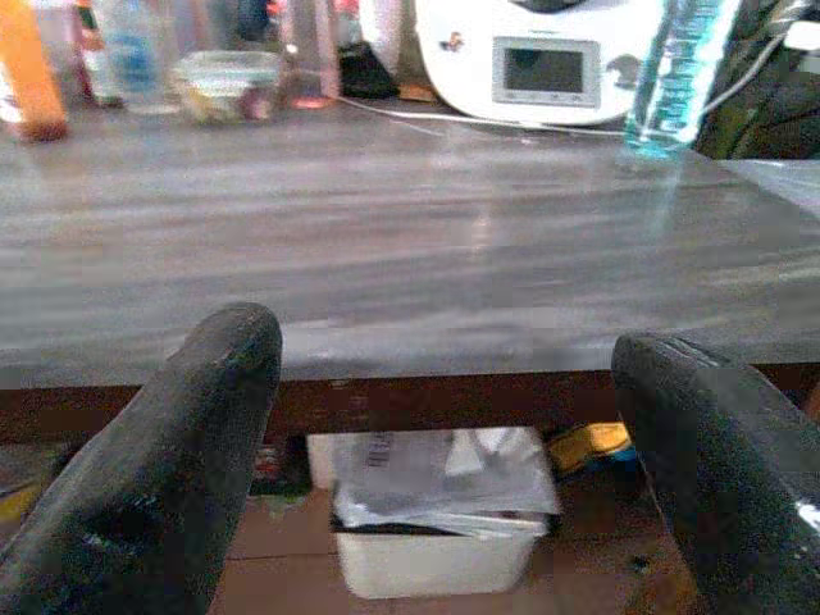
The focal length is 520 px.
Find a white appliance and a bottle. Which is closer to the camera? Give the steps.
White appliance: pixel (505, 60), depth ≈ 60.4 cm
Bottle: pixel (679, 69), depth ≈ 51.7 cm
Comparison: 51.7 < 60.4
Closer to the camera: bottle
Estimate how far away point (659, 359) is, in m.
0.087
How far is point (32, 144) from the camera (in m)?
0.523
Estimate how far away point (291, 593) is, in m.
0.857
